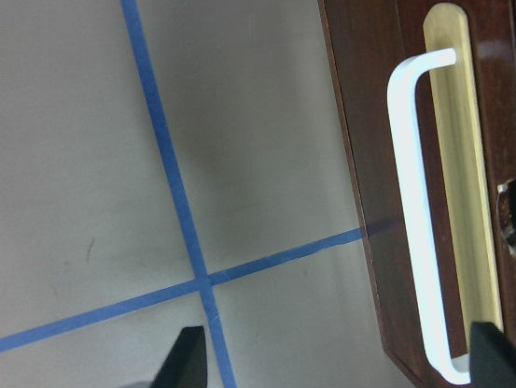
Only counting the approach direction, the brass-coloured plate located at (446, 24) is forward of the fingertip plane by 5.0 cm.
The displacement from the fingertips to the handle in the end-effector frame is 3.4 cm to the right, 10.0 cm up and 4.3 cm forward.
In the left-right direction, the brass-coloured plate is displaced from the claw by 5.3 cm to the right.
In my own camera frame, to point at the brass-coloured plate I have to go up.
